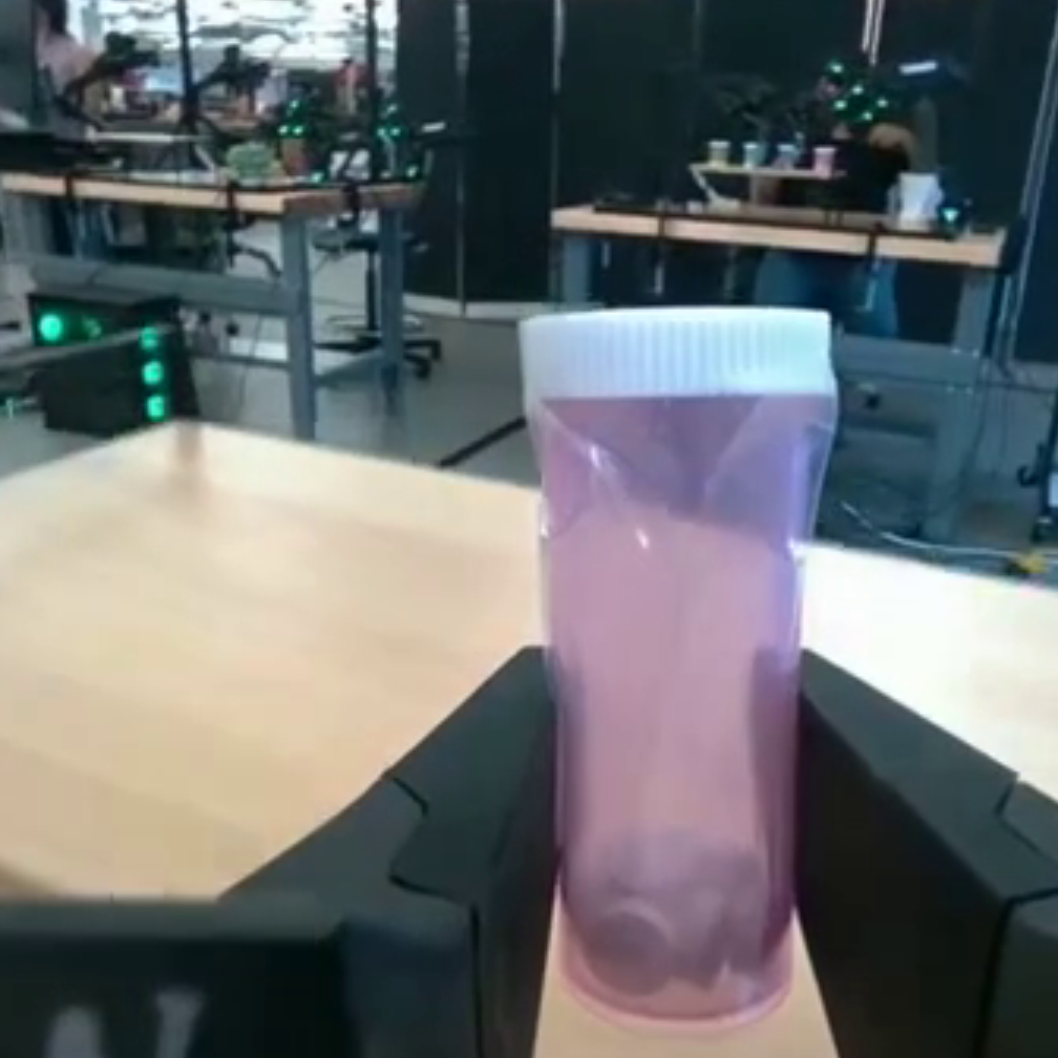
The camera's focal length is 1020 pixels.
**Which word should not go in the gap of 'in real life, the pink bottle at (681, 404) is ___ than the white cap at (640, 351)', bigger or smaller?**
smaller

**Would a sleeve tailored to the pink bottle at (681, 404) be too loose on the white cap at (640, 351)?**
yes

